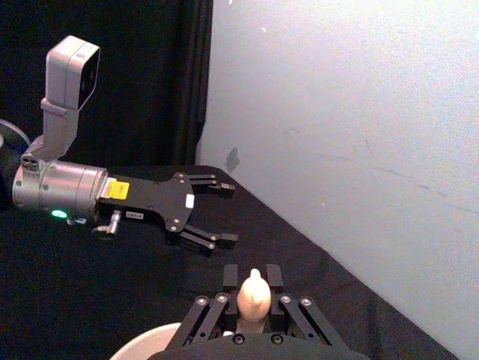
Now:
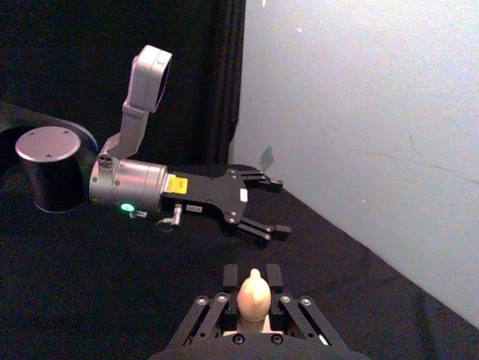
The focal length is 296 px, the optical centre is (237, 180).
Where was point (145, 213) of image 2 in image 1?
[84, 219]
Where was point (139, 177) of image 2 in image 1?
[72, 181]
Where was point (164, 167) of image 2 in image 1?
[102, 170]
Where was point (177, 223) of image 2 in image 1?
[113, 231]
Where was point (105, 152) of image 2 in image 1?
[29, 153]
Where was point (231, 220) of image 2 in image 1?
[173, 228]
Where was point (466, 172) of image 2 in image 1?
[417, 177]
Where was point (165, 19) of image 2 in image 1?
[128, 13]
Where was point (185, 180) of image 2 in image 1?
[127, 184]
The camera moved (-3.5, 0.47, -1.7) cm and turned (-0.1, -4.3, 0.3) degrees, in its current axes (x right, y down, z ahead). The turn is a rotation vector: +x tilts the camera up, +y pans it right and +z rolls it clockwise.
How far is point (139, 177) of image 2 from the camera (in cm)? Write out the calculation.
Same point in image 1: (72, 181)
Lens distortion: small
Corrected for the turn = (72, 181) rotated by (0.1, 4.3, -0.3) degrees = (100, 181)
Shift in x = 100 - 139 = -39 px
Pixels from centre = 100 - 237 = -137 px
Depth = (focal length * move right - pixels from centre * move ahead) / shift = (296 * (-3.5) - (-137) * (-1.7)) / (-39) = (-1036 - 232.9) / (-39) = -1268.9 / (-39) = 32.5 cm
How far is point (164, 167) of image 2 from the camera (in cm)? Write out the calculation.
Same point in image 1: (102, 170)
Lens distortion: small
Corrected for the turn = (102, 170) rotated by (0.1, 4.3, -0.3) degrees = (128, 170)
Shift in x = 128 - 164 = -36 px
Pixels from centre = 128 - 237 = -109 px
Depth = (focal length * move right - pixels from centre * move ahead) / shift = (296 * (-3.5) - (-109) * (-1.7)) / (-36) = (-1036 - 185.3) / (-36) = -1221.3 / (-36) = 33.9 cm
